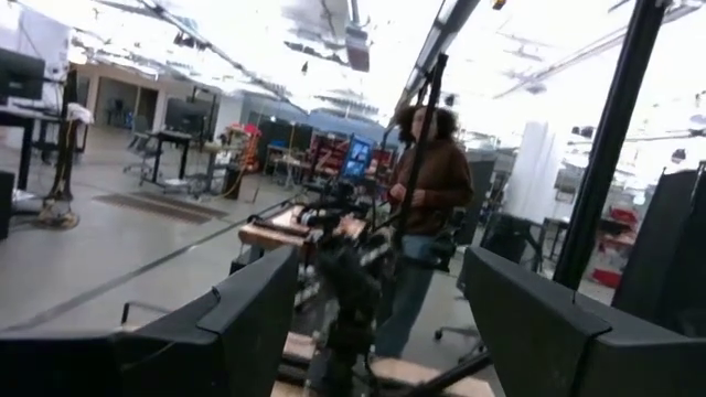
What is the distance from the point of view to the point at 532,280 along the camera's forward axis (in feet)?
0.26

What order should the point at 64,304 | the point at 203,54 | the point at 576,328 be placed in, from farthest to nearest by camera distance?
the point at 203,54 → the point at 64,304 → the point at 576,328

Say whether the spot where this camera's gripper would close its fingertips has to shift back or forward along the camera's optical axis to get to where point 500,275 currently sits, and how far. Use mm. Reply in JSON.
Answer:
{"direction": "back", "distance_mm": 26}

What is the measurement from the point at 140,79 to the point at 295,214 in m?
4.57

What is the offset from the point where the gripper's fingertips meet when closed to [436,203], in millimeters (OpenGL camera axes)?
(424, 8, -1807)

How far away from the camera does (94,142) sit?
17.788ft

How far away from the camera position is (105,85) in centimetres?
524.4

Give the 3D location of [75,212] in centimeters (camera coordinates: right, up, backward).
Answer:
(-292.4, -11.4, -369.5)

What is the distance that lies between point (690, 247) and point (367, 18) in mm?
3613

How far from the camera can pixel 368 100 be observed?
5387 mm

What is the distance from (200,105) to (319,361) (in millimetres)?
5329

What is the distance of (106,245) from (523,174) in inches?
188.97

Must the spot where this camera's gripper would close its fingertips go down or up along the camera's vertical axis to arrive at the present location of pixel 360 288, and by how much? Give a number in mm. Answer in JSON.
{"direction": "down", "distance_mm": 123}

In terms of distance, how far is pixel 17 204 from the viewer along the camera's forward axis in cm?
327.1

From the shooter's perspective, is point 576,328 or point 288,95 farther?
point 288,95

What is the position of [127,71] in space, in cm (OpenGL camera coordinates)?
(-336.1, 192.4, -521.7)

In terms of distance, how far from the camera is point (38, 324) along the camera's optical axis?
1944mm

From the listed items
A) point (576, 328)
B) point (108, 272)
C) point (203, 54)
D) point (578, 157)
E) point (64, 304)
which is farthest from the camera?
point (203, 54)

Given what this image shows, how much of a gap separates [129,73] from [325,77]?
114.22 inches

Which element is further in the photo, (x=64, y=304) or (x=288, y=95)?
(x=288, y=95)

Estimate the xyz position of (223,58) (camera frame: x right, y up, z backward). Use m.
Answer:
(-1.931, 2.088, -5.206)

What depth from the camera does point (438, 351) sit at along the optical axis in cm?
271.3

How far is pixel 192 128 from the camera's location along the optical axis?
17.219 ft

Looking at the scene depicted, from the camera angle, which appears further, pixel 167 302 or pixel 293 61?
pixel 293 61

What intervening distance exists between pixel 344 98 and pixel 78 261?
12.641 feet

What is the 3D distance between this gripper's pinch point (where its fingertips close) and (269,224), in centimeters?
184.2

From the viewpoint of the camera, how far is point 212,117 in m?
5.30
